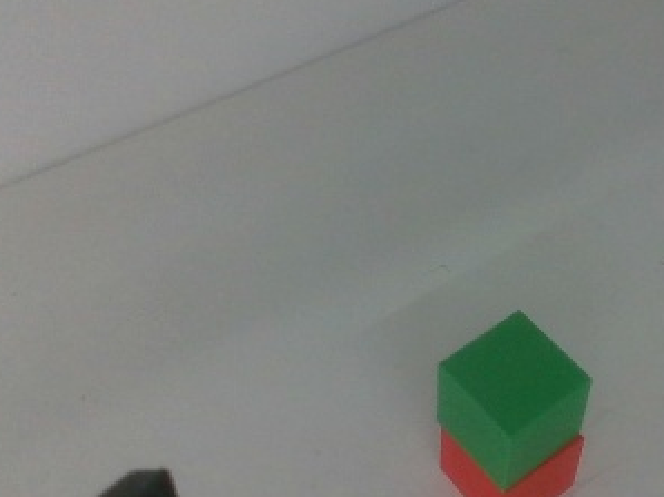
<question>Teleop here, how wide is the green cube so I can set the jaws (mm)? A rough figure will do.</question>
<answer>67mm</answer>
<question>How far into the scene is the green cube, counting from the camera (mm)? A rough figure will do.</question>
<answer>447mm</answer>
